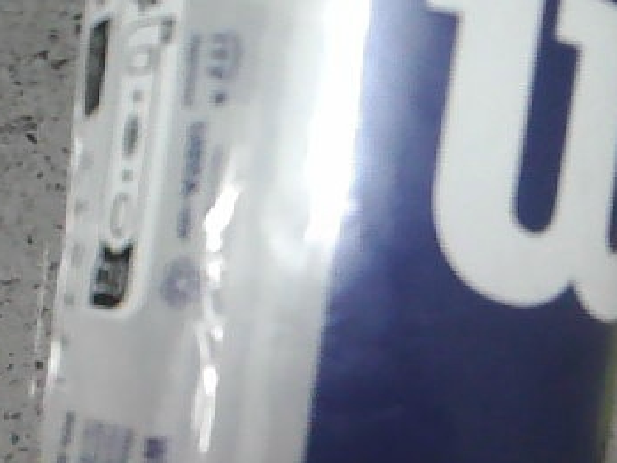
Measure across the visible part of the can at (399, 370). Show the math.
Actual span ≈ 5.3 cm
Edge pixels: (54, 334), (608, 392)
Apparent span = √((608 − 54)² + (392 − 334)²) = 557 px
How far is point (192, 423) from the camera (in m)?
0.07
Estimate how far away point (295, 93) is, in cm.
7.0
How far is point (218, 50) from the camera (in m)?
0.07
